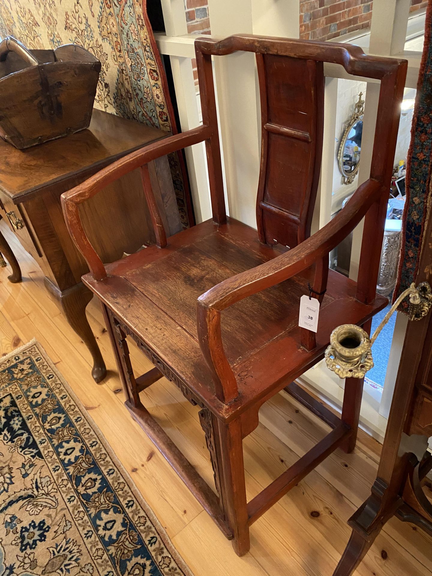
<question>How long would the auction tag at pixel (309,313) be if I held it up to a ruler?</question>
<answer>~7 cm</answer>
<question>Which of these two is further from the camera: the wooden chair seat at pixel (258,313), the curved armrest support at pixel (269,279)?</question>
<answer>The wooden chair seat</answer>
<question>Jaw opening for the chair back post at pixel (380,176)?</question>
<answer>~4 cm</answer>
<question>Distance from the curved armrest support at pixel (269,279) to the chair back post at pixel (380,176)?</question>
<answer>~32 cm</answer>
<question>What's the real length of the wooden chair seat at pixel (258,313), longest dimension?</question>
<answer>~64 cm</answer>
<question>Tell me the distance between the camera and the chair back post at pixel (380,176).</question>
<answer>~126 cm</answer>
